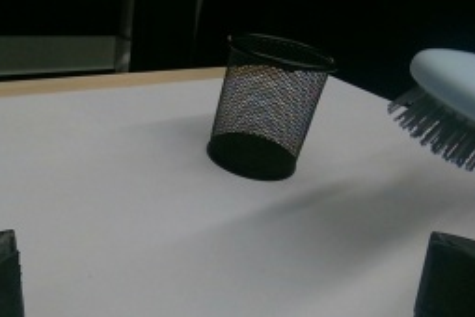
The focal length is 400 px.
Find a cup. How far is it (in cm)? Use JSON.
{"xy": [280, 69], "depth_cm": 29.1}
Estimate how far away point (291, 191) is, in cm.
33.9
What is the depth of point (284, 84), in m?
0.297
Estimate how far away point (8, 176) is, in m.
0.285
